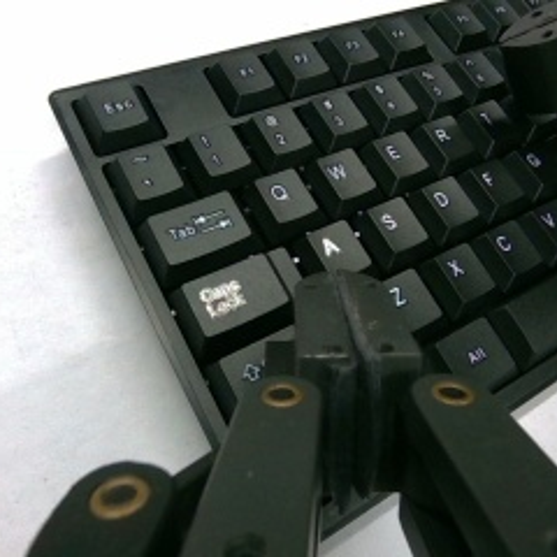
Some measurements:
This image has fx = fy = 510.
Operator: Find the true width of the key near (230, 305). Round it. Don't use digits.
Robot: two centimetres
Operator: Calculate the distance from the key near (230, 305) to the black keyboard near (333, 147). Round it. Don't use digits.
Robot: six centimetres
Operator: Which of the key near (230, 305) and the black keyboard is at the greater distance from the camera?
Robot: the black keyboard
